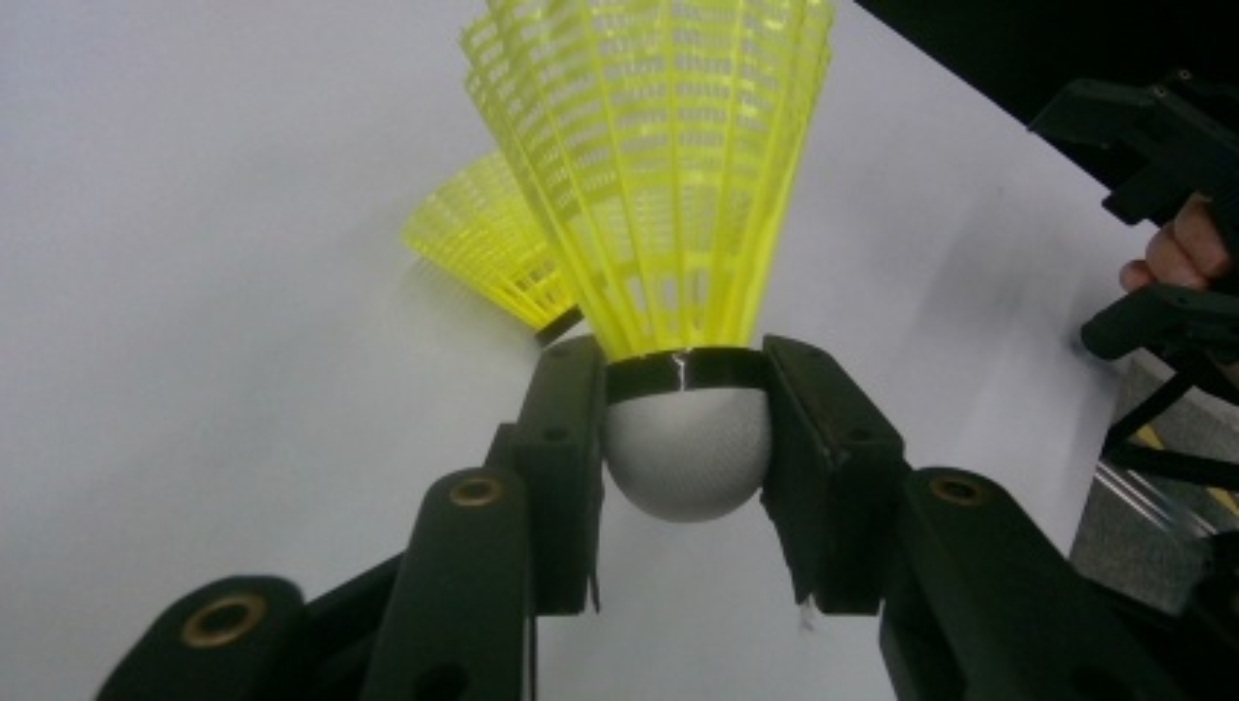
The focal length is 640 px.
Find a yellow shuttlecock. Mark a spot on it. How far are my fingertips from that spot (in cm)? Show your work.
Where the fingertips would meet: pixel (674, 392), depth ≈ 11.4 cm
Yellow shuttlecock: pixel (471, 229), depth ≈ 21.2 cm
Ahead = object depth − fingertip depth = 21.2 − 11.4 = 9.8 cm
Right of the fingertips ≈ -5.9 cm
Down from the fingertips ≈ -4.8 cm
Distance = √(ahead² + right² + down²) = √(9.8² + (-5.9)² + (-4.8)²) = 12.4 cm
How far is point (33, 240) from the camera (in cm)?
21.0
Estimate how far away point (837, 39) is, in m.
0.417
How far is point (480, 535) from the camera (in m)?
0.063
